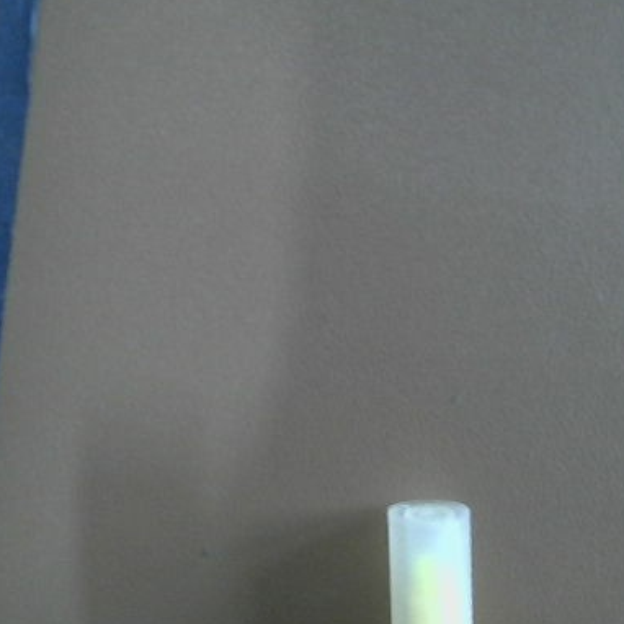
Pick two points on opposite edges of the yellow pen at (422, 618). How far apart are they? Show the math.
Physical span ~ 1.6 cm
Edges: (391, 619), (472, 617)
Apparent span = sqrt((472 - 391)**2 + (619 - 617)**2) = 81 px
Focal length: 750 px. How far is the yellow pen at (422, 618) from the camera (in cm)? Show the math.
Distance = focal length * physical span / apparent span = 750 * 1.6 / 81 = 14.8 cm
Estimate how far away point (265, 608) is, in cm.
15.4
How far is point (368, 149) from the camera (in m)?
0.149
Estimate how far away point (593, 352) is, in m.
0.149
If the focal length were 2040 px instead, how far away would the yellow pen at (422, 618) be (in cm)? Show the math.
Distance = focal length * physical span / apparent span = 2040 * 1.6 / 81 = 40.3 cm
